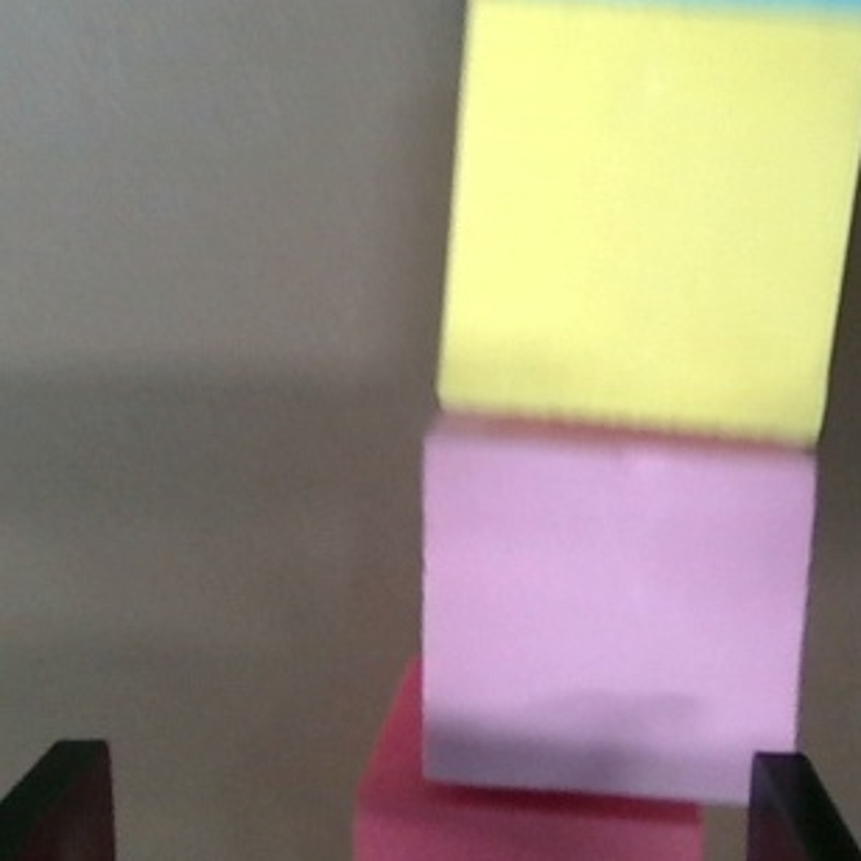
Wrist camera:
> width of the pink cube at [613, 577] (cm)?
5.8 centimeters
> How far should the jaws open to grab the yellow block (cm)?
5.8 centimeters
